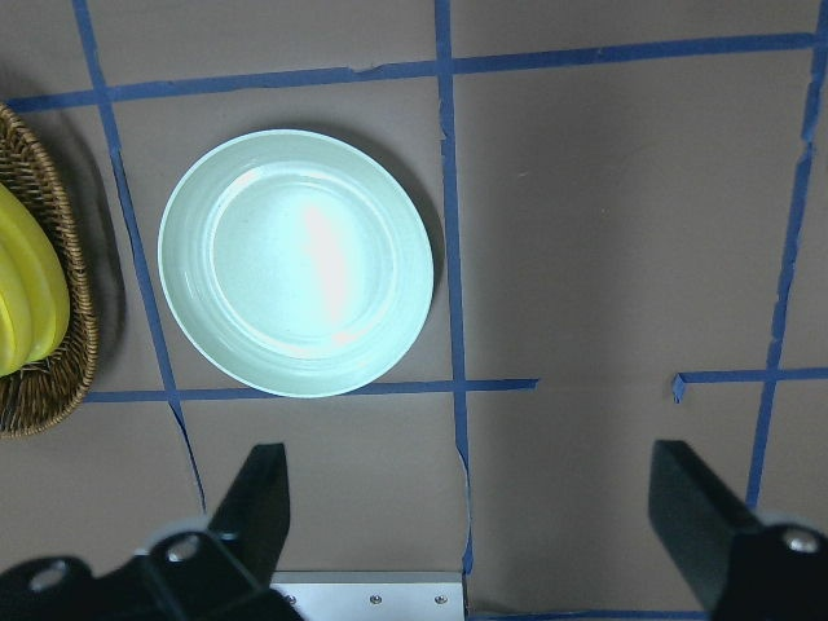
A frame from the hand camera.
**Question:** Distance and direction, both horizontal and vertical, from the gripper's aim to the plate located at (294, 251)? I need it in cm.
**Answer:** 11.2 to the left, 2.1 up

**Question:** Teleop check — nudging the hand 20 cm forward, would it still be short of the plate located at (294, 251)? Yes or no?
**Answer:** Yes.

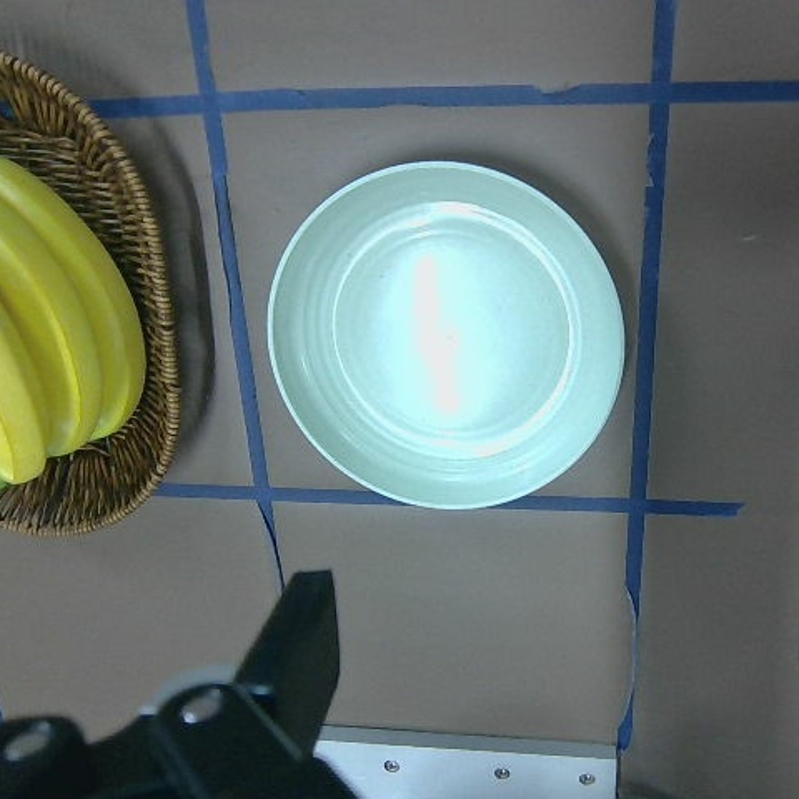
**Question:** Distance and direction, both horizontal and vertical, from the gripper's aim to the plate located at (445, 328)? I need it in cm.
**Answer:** 5.6 to the left, 1.8 up

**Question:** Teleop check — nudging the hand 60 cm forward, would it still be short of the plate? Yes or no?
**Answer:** No.

